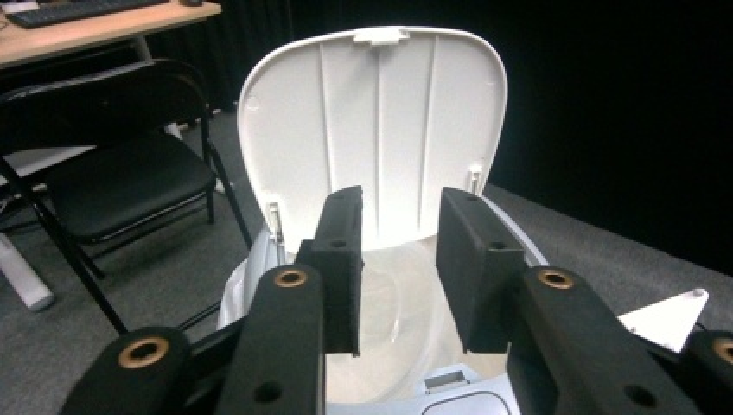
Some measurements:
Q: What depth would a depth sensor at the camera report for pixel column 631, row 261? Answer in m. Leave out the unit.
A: 1.203
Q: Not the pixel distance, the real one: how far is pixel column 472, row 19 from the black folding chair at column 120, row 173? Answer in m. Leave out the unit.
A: 1.173
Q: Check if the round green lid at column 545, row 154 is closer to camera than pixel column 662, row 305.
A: No round green lid visible
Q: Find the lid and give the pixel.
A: column 381, row 130
